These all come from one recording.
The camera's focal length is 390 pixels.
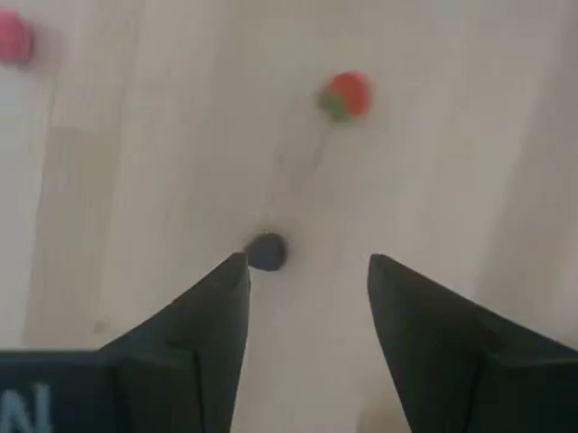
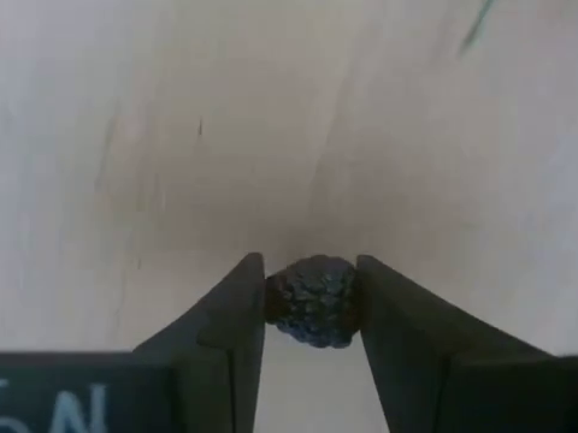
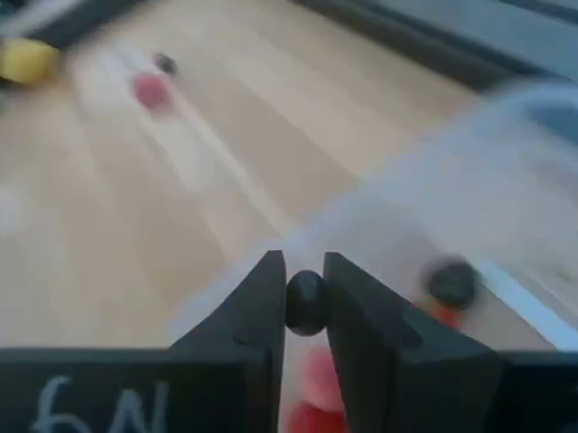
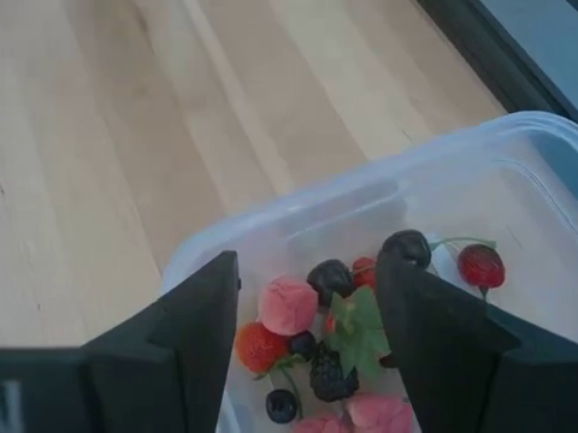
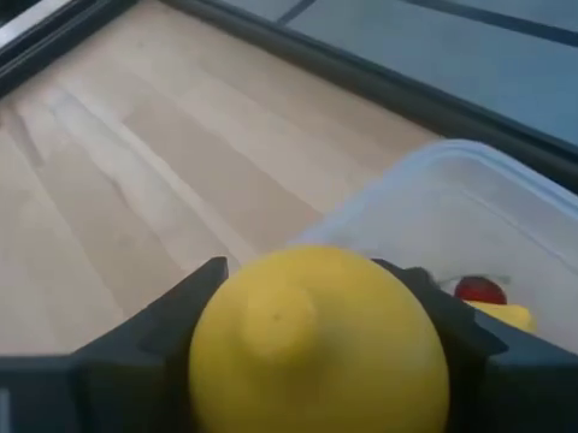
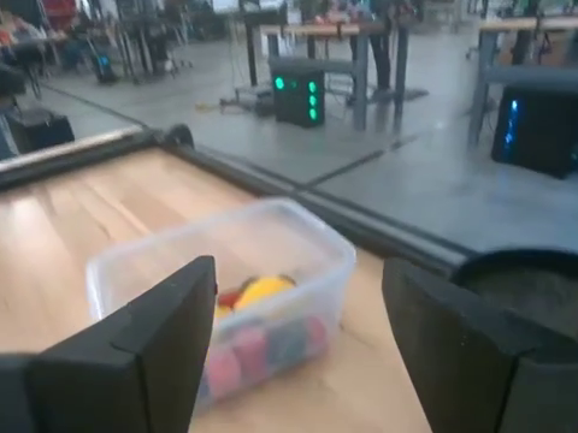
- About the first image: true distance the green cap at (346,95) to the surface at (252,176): 72 mm
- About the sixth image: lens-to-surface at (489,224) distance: 2006 mm
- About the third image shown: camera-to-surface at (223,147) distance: 289 mm
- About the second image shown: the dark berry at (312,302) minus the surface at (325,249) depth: -20 mm
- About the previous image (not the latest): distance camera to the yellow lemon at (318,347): 53 mm
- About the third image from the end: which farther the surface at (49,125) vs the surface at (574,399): the surface at (49,125)
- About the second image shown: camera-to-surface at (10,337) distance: 119 mm
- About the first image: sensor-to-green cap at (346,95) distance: 227 mm
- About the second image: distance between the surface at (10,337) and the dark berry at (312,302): 99 mm
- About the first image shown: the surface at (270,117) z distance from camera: 229 mm
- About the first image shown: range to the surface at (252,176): 234 mm
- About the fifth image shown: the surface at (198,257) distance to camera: 264 mm
